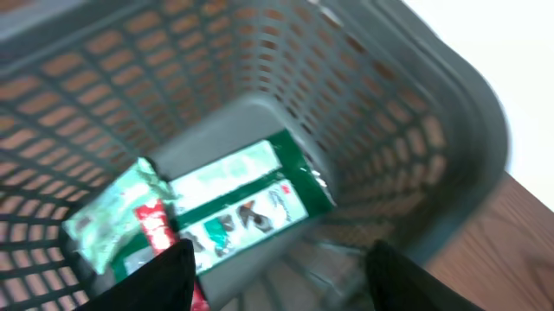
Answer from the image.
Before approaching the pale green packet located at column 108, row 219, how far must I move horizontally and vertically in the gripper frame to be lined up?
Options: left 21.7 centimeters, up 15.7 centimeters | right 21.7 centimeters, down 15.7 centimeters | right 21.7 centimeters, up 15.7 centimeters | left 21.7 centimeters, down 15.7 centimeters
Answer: left 21.7 centimeters, down 15.7 centimeters
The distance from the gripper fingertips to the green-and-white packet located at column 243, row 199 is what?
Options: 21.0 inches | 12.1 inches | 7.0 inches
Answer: 12.1 inches
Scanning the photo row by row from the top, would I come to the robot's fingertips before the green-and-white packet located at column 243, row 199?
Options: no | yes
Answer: no
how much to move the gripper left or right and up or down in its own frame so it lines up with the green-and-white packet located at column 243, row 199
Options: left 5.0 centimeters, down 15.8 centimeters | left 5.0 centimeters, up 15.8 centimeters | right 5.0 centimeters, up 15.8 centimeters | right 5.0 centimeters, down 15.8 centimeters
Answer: left 5.0 centimeters, down 15.8 centimeters
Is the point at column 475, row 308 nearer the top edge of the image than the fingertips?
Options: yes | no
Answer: no
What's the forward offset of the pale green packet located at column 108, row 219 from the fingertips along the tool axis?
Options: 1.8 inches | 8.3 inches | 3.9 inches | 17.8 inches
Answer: 8.3 inches
